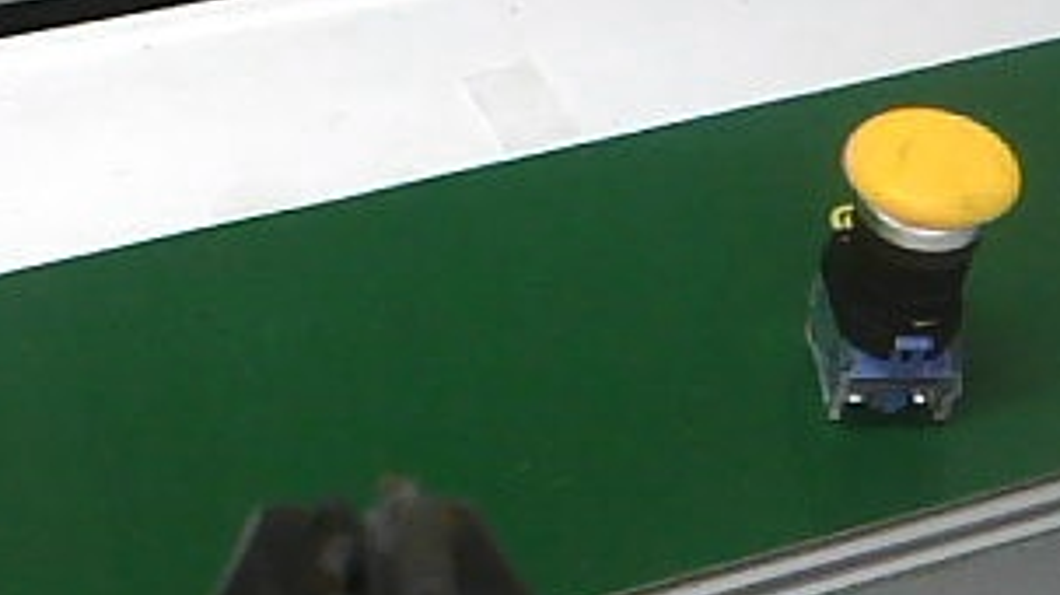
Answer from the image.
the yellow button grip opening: 3.8 centimeters
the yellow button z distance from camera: 39.4 centimeters
